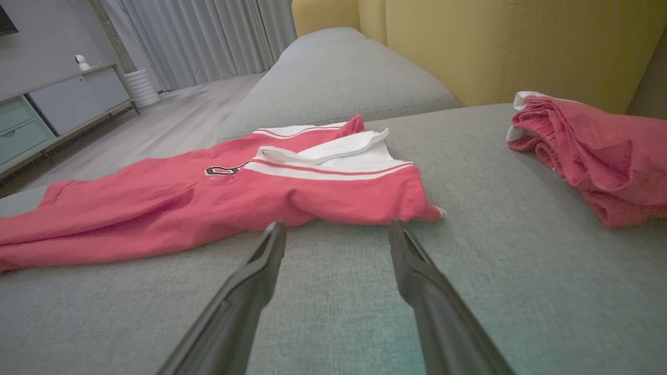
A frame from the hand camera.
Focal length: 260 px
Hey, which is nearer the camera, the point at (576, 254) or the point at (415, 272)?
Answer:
The point at (415, 272)
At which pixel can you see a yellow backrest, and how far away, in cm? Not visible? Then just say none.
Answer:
(495, 47), 45.0 cm
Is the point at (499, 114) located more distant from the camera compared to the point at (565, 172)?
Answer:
Yes
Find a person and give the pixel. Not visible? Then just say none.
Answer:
none
